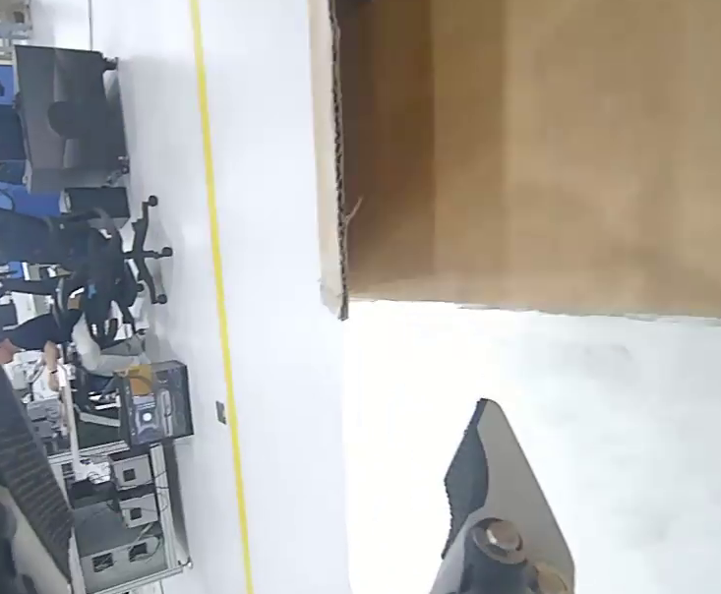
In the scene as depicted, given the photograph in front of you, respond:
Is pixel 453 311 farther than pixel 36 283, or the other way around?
pixel 36 283

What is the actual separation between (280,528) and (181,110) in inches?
83.56

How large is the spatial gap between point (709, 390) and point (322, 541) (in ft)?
5.677

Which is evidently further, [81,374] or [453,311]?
[81,374]

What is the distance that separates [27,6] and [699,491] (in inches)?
330.82

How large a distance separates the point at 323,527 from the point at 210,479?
1.198m

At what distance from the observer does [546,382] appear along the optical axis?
1.152 feet

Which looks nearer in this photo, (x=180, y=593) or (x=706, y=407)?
(x=706, y=407)

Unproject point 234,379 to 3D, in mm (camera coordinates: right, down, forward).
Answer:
(-597, 388, 2215)

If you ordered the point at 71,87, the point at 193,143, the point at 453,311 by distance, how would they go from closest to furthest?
1. the point at 453,311
2. the point at 193,143
3. the point at 71,87

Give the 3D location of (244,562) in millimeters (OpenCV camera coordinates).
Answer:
(-607, 1460, 2352)

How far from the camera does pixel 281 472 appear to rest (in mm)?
1932

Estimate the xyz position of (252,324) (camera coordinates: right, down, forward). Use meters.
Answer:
(-0.462, 0.110, 2.036)

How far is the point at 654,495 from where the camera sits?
29.8cm

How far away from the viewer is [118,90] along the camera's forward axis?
3.298m

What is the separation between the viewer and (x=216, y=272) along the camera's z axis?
2.267 m

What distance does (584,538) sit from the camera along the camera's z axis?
33.0 centimetres

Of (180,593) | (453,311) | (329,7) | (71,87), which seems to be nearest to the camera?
(329,7)

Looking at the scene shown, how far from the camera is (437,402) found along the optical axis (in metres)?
0.426

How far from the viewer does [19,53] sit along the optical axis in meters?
2.811

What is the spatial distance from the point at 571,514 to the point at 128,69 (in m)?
3.584

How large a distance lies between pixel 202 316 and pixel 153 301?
0.701 meters

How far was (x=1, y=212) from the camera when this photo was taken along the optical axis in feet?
7.683
